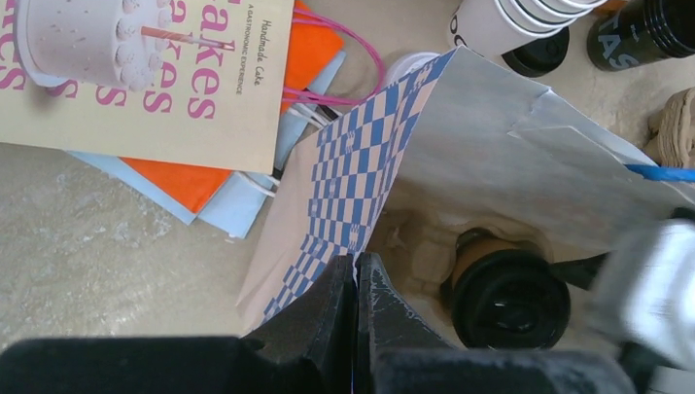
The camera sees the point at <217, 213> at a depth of 38 centimetres.
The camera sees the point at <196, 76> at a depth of 36 centimetres.
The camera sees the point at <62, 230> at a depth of 36 centimetres.
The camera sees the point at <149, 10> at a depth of 35 centimetres.
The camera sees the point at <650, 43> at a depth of 41 centimetres.
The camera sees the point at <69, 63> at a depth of 34 centimetres.
